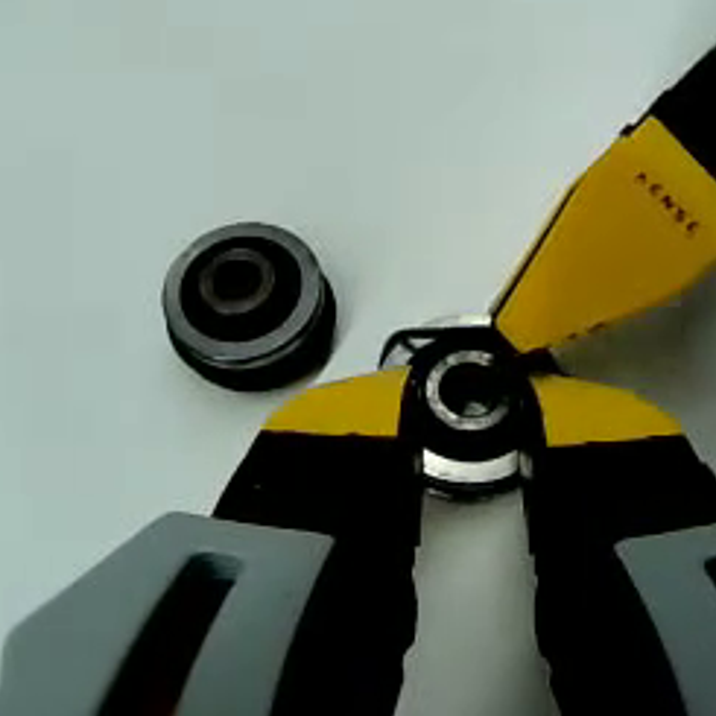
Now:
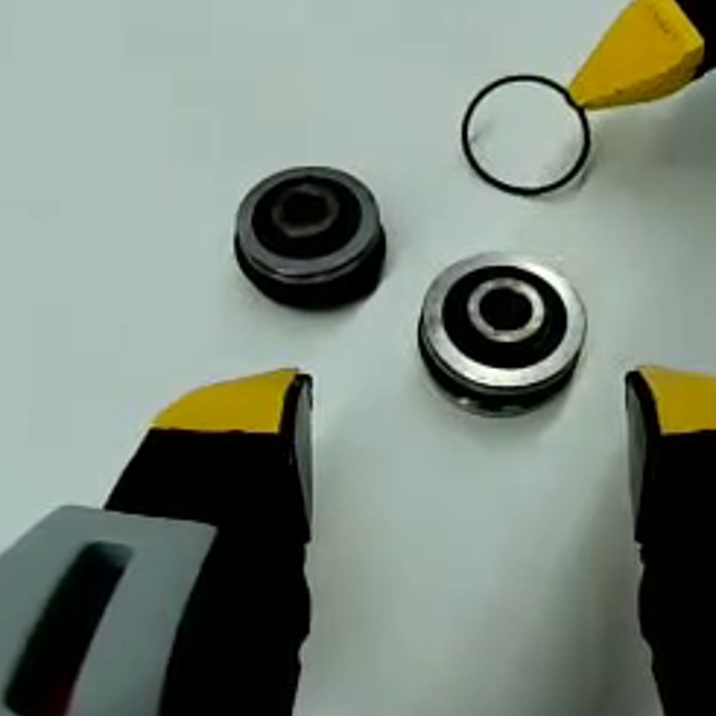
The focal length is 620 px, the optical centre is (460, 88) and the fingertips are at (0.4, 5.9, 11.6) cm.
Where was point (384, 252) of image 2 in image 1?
[333, 318]
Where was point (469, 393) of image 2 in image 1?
[435, 486]
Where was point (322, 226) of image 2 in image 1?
[257, 300]
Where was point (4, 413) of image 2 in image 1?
out of view
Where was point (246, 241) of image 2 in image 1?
[176, 321]
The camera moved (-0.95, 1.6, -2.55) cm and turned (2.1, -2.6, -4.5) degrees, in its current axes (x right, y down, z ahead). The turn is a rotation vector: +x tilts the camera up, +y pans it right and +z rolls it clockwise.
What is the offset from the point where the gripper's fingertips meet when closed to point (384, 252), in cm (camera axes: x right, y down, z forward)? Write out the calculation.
Same point in image 1: (333, 318)
Lens distortion: too large to triangulate
Depth: about 17.9 cm
Right of the camera: about -2.3 cm
Down from the camera: about 4.9 cm
From the fingertips = (right, down, depth) - fingertips = (-2.3, 4.9, 17.9) - (0.4, 5.9, 11.6) = (-2.7, -1.0, 6.3) cm
Between the fingers? no
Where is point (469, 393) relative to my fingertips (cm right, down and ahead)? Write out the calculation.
Same point in image 1: (435, 486)
Lens distortion: too large to triangulate
Depth: about 13.7 cm
Right of the camera: about 0.2 cm
Down from the camera: about 7.4 cm
From the fingertips = (right, down, depth) - fingertips = (0.2, 7.4, 13.7) - (0.4, 5.9, 11.6) = (-0.2, 1.5, 2.1) cm
Between the fingers? no
